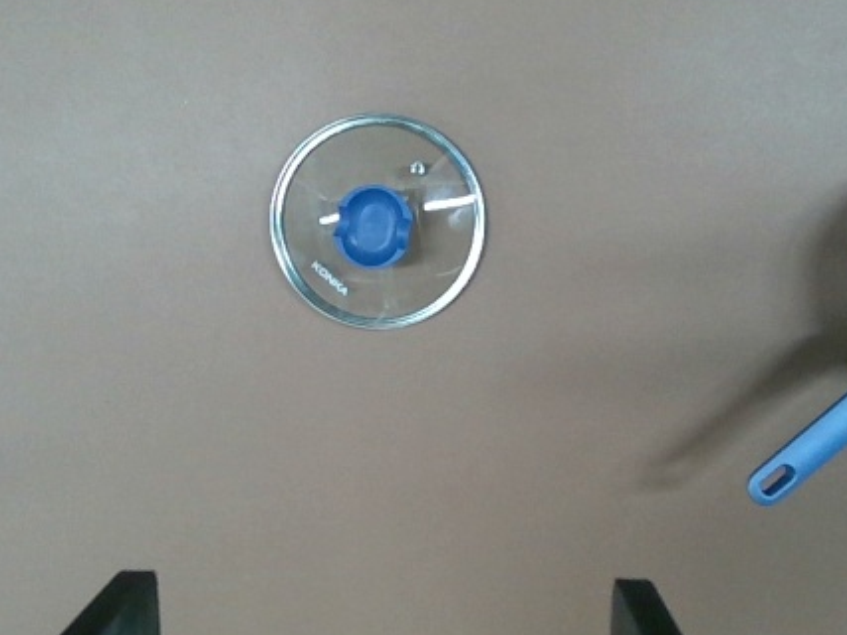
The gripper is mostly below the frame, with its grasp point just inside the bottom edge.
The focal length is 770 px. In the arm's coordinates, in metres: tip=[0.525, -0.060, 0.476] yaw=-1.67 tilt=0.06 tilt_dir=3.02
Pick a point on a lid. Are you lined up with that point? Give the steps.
Lid: pixel (379, 223)
Going straight down, the gripper lands at: (423, 324)
Offset right in the picture ≈ -0.029 m
Offset up in the picture ≈ 0.083 m
Picture right, in the arm's axes = (cos(yaw), sin(yaw)) = (cos(-1.67), sin(-1.67)) = (-0.099, -0.995)
Picture up, in the arm's axes = (-sin(yaw), cos(yaw)) = (0.995, -0.099)
Move = offset right × picture right + offset up × picture up = -0.029 × (-0.099, -0.995) + 0.083 × (0.995, -0.099) = (0.085, 0.021) m
New position = tip + move = (0.525, -0.060) + (0.085, 0.021) = (0.610, -0.039) m
Length of the move = √(0.085² + 0.021²) = 0.088 m
Lined up (within 0.02 m)? 0.088 ≥ 0.02, so no
